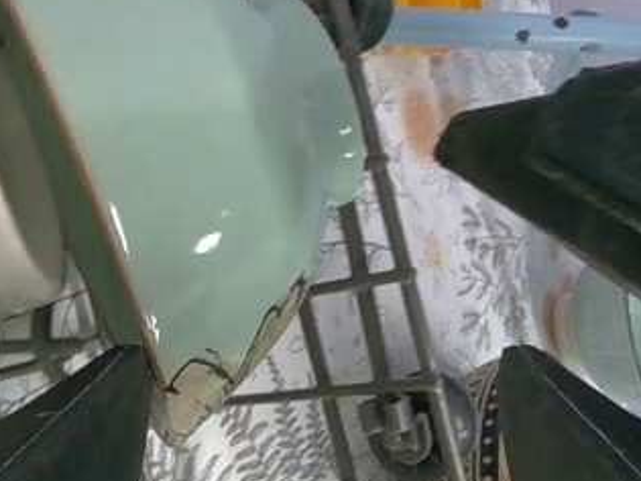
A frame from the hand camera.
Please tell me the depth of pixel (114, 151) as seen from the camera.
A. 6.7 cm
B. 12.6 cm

B. 12.6 cm

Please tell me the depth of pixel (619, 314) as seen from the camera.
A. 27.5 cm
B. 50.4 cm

B. 50.4 cm

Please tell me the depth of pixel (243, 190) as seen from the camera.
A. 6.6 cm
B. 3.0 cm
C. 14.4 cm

C. 14.4 cm

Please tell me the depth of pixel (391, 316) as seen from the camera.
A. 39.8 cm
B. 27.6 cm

A. 39.8 cm

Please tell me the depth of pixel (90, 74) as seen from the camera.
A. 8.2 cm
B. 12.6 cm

B. 12.6 cm

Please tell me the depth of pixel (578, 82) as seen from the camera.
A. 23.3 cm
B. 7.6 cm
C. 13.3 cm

C. 13.3 cm

